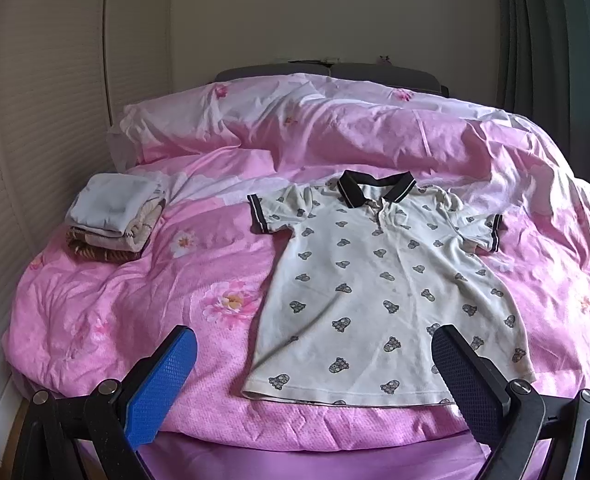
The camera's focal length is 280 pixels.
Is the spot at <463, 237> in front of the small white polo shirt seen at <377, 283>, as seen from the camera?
no
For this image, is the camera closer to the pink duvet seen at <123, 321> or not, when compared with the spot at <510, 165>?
yes
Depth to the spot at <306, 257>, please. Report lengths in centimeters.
about 44.5 centimeters
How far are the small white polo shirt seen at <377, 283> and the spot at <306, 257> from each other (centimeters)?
about 12.2 centimeters
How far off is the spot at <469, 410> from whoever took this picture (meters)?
about 0.067 meters
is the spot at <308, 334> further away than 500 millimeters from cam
no
